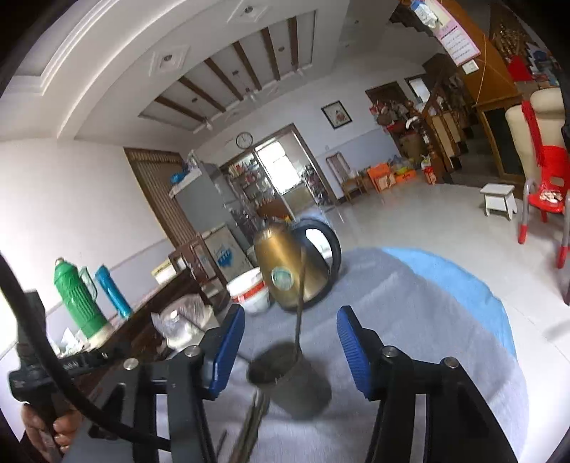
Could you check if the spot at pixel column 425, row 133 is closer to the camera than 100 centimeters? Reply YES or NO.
NO.
